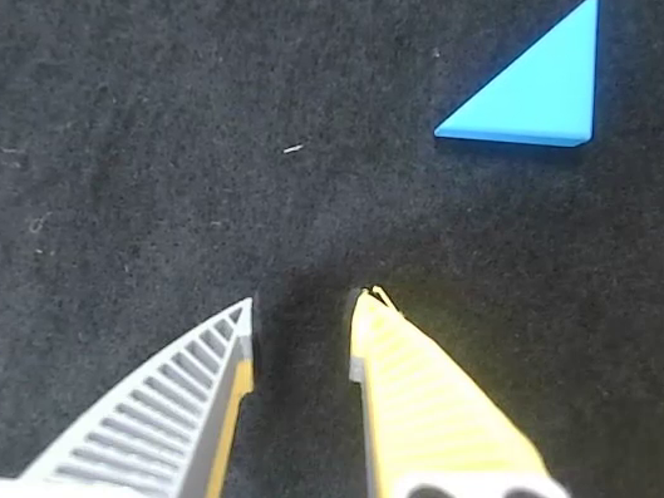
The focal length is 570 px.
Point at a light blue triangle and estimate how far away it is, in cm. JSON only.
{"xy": [536, 87], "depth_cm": 12.7}
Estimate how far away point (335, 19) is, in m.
0.134
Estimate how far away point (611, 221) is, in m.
0.137
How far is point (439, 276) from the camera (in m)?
0.136
